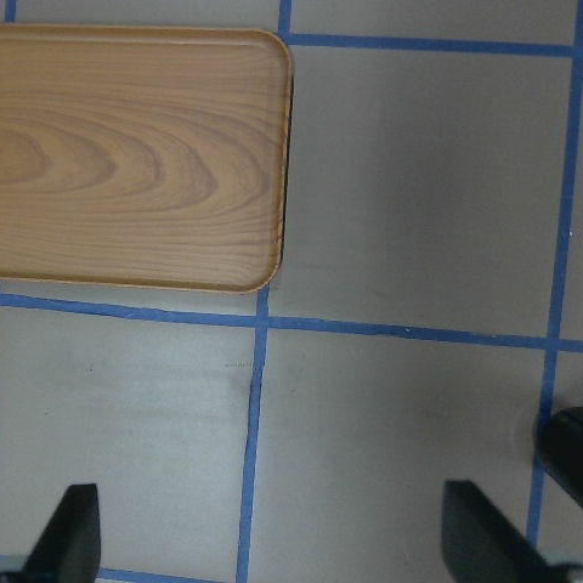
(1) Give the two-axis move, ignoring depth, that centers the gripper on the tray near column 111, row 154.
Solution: 110mm to the left; 142mm up.
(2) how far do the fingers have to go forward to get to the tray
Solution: 342mm.
